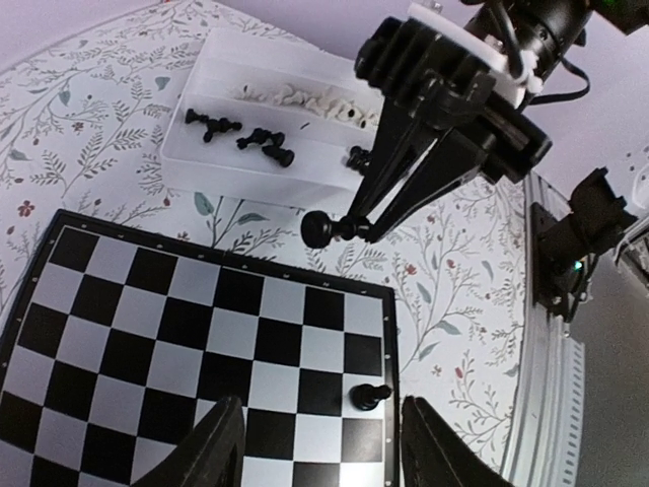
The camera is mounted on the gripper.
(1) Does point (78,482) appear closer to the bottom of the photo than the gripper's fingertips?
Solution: yes
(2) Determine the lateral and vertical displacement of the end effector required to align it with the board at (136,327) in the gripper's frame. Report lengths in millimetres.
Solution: left: 119, then down: 48
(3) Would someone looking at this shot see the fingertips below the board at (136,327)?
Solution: yes
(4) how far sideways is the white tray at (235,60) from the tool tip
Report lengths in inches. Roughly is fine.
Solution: left: 4
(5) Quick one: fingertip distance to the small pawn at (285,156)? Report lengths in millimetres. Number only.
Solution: 271
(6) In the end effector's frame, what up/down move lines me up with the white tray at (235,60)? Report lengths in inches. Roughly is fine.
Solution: up: 5
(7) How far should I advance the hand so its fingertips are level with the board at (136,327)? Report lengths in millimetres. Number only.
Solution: 89
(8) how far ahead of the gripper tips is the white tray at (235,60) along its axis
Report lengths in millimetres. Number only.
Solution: 398
